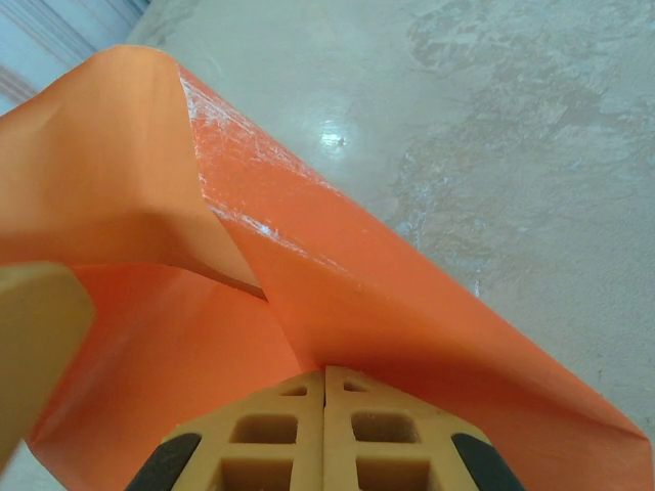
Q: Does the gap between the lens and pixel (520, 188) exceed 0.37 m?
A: No
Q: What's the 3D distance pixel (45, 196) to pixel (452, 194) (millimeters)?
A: 235 mm
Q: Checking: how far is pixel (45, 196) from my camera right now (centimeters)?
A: 9.1 cm
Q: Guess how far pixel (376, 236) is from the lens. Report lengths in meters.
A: 0.079 m
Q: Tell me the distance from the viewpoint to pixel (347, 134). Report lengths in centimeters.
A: 33.3 cm
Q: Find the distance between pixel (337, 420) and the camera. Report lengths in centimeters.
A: 6.8 cm
